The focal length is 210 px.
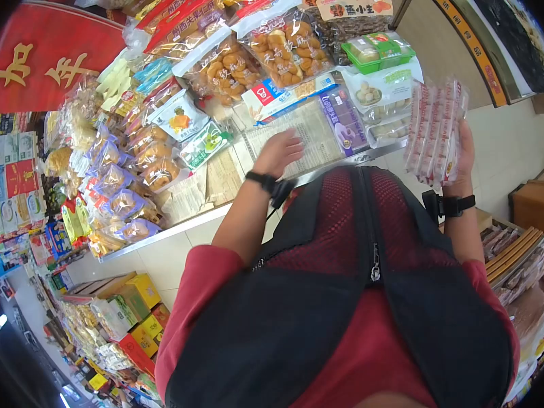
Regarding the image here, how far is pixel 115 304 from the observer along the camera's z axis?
1.280m

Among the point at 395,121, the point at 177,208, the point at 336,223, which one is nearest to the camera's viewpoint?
the point at 336,223

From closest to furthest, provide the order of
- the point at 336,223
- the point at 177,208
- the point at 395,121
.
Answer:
the point at 336,223, the point at 395,121, the point at 177,208

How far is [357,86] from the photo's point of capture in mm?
381

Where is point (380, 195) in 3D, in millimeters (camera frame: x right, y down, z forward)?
(144, -11, 253)

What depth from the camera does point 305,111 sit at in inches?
20.59

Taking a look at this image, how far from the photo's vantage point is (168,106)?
0.489 m

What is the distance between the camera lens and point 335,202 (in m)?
0.269

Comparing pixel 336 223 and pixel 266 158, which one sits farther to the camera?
pixel 266 158

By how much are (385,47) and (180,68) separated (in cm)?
48.7

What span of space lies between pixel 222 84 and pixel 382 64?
39.3 cm

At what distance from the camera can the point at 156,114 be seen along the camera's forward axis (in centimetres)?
50.3

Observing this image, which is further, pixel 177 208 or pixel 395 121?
pixel 177 208

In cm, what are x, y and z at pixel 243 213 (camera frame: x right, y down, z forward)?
(-5.5, 1.8, 40.2)

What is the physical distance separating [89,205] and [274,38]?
3.183 feet

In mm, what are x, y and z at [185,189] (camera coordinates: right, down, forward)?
(-292, -48, 668)

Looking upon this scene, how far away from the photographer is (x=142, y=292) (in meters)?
1.554

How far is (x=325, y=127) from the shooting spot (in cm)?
52.2

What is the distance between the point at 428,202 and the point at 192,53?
0.638 metres

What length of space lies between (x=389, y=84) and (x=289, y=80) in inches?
9.14

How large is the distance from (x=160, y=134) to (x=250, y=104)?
12.10 inches

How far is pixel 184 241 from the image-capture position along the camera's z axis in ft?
5.153

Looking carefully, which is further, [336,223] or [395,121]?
[395,121]
